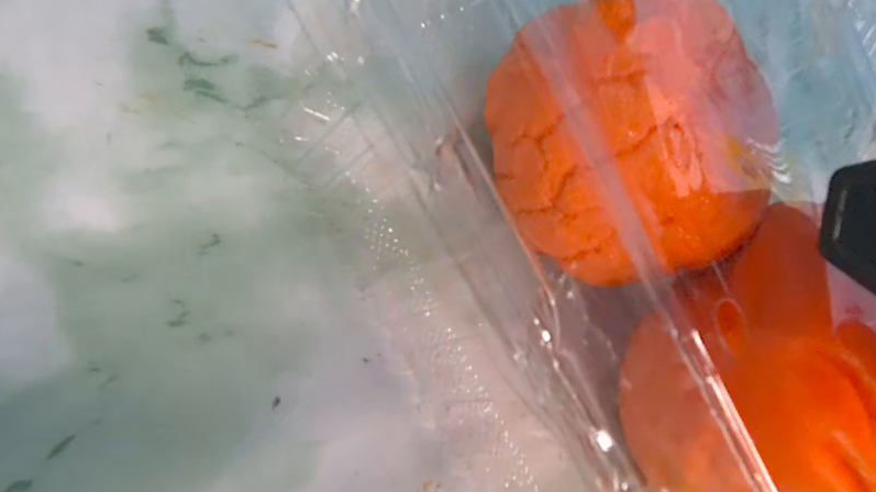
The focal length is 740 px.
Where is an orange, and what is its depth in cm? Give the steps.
Position in the image: (627, 94)
Opposite edges: (564, 7), (697, 267)
Size in pixels = sqrt((697 - 564)^2 + (267 - 7)^2) = 292 px
Real size: about 5.5 cm
Depth = focal length * real size / size in pixels = 740 * 5.5 / 292 = 13.9 cm
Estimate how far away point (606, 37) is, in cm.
14.4
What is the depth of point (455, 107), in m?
0.17
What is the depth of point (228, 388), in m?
0.13
